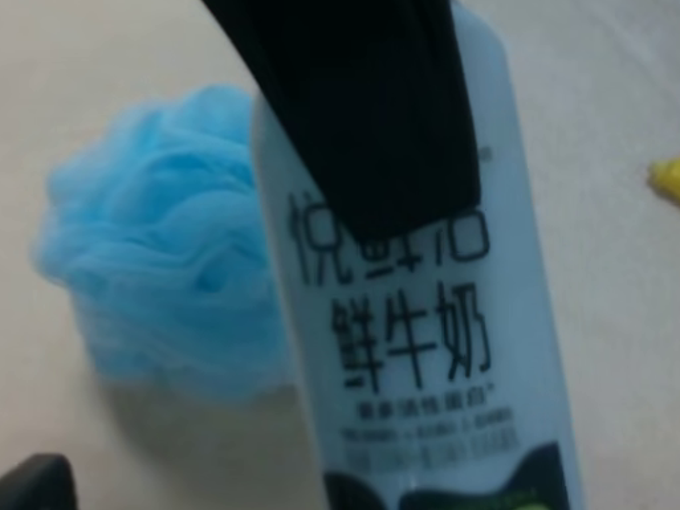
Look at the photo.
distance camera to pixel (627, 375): 40.2 centimeters
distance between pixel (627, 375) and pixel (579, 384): 2.6 centimeters
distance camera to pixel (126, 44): 50.3 centimeters
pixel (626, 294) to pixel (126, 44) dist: 33.1 centimeters
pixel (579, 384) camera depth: 39.8 centimeters
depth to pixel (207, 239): 31.6 centimeters
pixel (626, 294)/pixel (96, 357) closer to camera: pixel (96, 357)
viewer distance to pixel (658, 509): 36.8 centimeters
